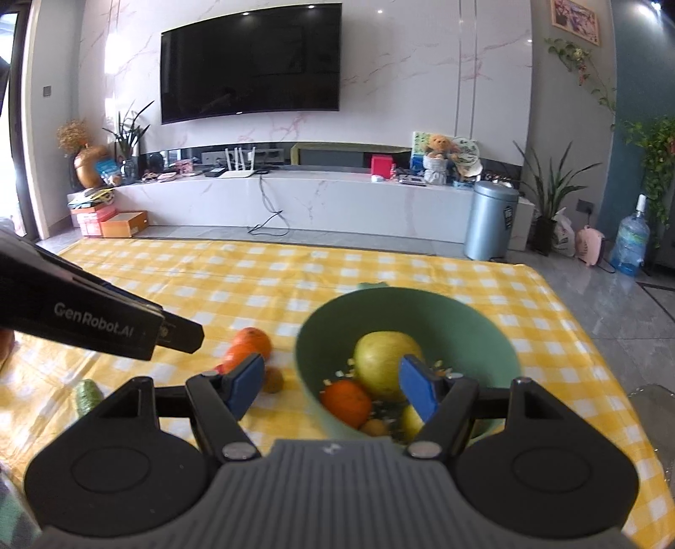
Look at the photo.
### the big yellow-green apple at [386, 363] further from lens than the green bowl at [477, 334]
no

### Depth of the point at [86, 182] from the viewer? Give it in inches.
The camera is 71.6 inches from the point at [86, 182].

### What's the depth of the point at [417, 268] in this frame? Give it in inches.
Its depth is about 22.1 inches.

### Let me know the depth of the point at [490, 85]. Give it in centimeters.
Maybe 148.2 centimeters.

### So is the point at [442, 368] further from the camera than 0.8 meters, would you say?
no

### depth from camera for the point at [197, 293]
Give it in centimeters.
About 47.0 centimeters from the camera.

